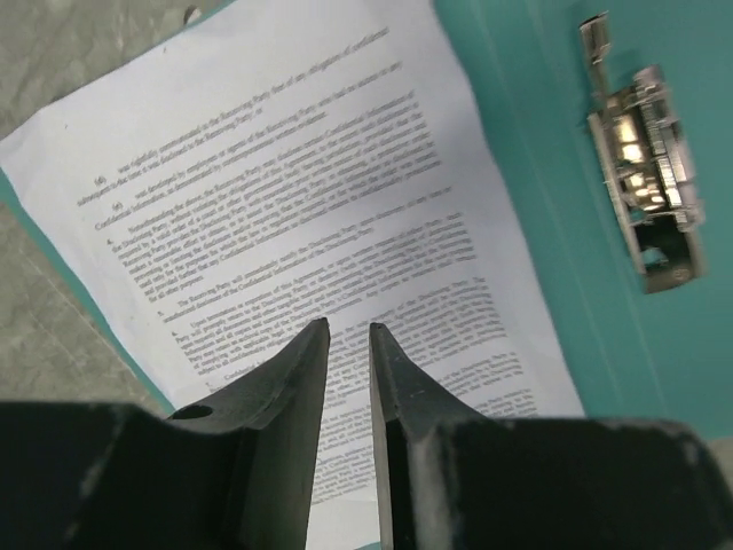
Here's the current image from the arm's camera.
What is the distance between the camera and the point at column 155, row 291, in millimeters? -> From the lens, the point at column 155, row 291 is about 230 millimeters away.
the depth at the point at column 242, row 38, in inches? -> The distance from the camera to the point at column 242, row 38 is 7.4 inches.
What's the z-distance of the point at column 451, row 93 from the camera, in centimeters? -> The depth of the point at column 451, row 93 is 19.3 centimeters.
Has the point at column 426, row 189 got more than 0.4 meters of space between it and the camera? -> Nope
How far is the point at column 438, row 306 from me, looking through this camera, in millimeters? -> The point at column 438, row 306 is at a depth of 227 millimeters.
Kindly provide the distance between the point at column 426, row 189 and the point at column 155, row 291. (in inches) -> Measured in 3D, the distance from the point at column 426, row 189 to the point at column 155, row 291 is 5.8 inches.
